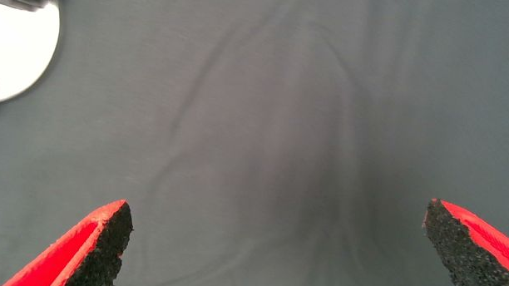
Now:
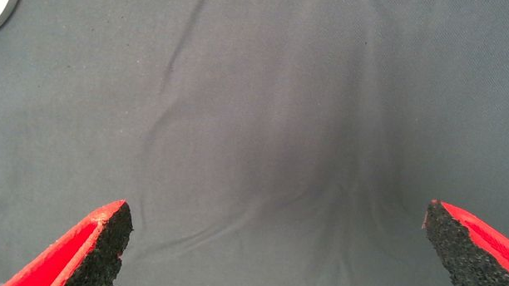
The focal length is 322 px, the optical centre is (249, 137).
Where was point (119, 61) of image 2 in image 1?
[132, 118]
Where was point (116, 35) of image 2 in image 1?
[131, 96]
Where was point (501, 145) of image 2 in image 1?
[462, 193]
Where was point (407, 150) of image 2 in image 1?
[381, 197]
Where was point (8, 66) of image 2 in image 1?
[35, 120]
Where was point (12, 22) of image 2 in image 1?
[43, 83]
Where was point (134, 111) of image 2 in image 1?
[142, 161]
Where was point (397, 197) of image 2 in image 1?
[374, 240]
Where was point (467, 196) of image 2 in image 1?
hidden
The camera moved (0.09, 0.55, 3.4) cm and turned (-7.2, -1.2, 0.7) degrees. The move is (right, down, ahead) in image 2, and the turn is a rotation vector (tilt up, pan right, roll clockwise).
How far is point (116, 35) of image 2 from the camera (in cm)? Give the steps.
Match in image 1: (131, 96)
Lens distortion: small
Corrected for the turn = (131, 96) rotated by (7.2, 1.2, -0.7) degrees = (135, 56)
Shift in y = 56 - 35 = 21 px
Pixels from centre = 56 - 137 = -81 px
Depth = (focal length · move down - pixels from centre · move ahead) / shift = (322 · 0.55 - (-81) · 3.4) / 21 = (177.1 - (-275.4)) / 21 = 452.5 / 21 = 21.5 cm
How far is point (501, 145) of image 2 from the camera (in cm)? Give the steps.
Match in image 1: (462, 193)
Lens distortion: small
Corrected for the turn = (462, 193) rotated by (7.2, 1.2, -0.7) degrees = (469, 150)
Shift in x = 469 - 501 = -32 px
Pixels from centre = 469 - 249 = 220 px
Depth = (focal length · move right - pixels from centre · move ahead) / shift = (322 · 0.09 - 220 · 3.4) / (-32) = (28.98 - 748) / (-32) = -719.02 / (-32) = 22.5 cm
